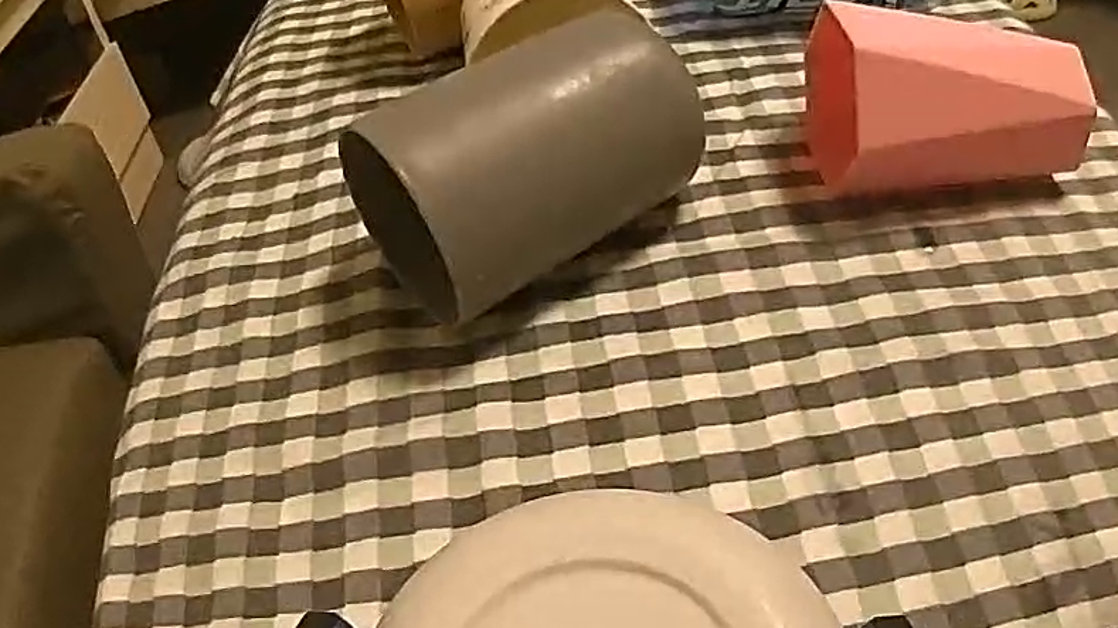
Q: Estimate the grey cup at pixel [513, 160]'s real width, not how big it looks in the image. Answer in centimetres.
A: 7 centimeters
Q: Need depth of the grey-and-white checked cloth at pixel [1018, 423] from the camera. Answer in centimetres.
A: 23 centimeters
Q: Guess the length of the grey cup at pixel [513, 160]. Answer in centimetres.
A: 12 centimeters
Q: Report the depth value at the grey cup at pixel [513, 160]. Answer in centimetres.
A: 24 centimeters
